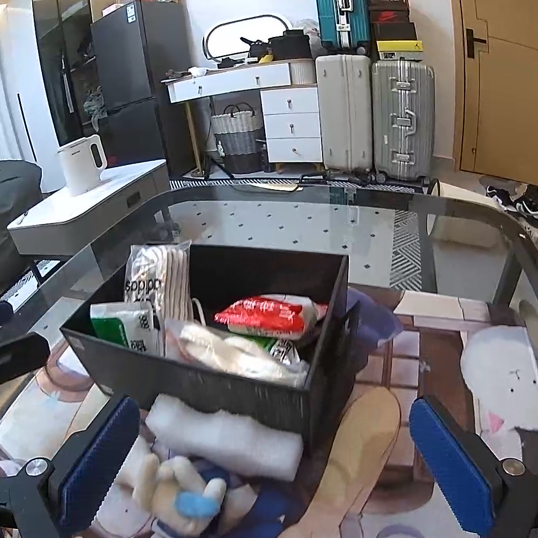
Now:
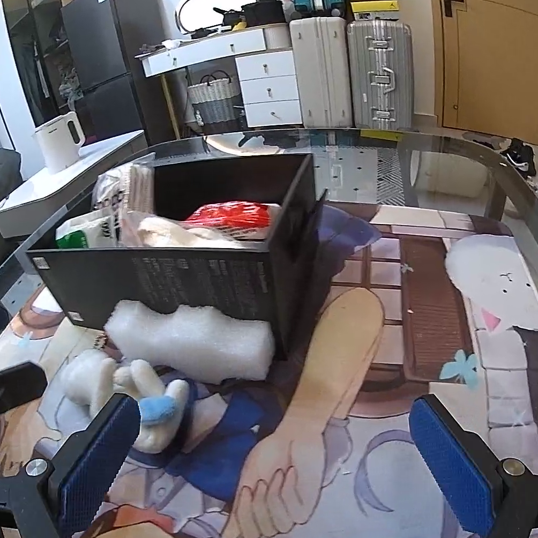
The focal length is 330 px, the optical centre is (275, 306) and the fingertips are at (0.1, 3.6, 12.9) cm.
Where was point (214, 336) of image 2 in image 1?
[251, 445]
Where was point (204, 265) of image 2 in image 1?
[247, 388]
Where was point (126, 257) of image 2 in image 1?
[170, 366]
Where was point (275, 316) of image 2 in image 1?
[307, 430]
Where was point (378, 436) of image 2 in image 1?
[386, 529]
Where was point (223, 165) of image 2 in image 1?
[260, 256]
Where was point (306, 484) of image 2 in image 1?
out of view
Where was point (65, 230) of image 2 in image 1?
[100, 312]
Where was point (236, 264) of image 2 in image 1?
[277, 391]
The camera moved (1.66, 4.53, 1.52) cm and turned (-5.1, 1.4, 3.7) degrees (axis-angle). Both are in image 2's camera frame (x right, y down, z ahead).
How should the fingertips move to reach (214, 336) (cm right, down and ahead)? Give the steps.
Match in image 1: (251, 445)
Lens distortion: too large to triangulate
Estimated depth ≈ 15.2 cm
Right of the camera = (x − centre x) × depth ÷ focal length = (214 − 275) × 15.2 ÷ 330 = -2.8 cm
Down from the camera = (y − centre y) × depth ÷ focal length = (336 − 306) × 15.2 ÷ 330 = 1.4 cm
Offset = (right, down, depth) − fingertips = (-2.8, 1.4, 15.2) − (0.1, 3.6, 12.9) = (-2.9, -2.2, 2.3) cm
Between the fingers? no
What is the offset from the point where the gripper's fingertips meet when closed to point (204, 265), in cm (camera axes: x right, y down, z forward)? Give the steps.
Match in image 1: (247, 388)
Lens distortion: small
Without the rotation = (247, 388) rotated by (5.1, -1.4, -3.7) degrees = (244, 359)
Parallax in y = 359 − 265 = 94 px
Pixels from centre = 359 − 306 = 53 px
Depth = (focal length × move down − pixels from centre × move ahead) ÷ parallax = (330 × 4.53 − 53 × 1.52) ÷ 94 = (1494.9 − 80.56) ÷ 94 = 1414.34 ÷ 94 = 15.0 cm
Right of the camera = (x − centre x) × depth ÷ focal length = (204 − 275) × 15.0 ÷ 330 = -3.2 cm
Down from the camera = (y − centre y) × depth ÷ focal length = (265 − 306) × 15.0 ÷ 330 = -1.9 cm
Offset = (right, down, depth) − fingertips = (-3.2, -1.9, 15.0) − (0.1, 3.6, 12.9) = (-3.3, -5.5, 2.1) cm
Between the fingers? no
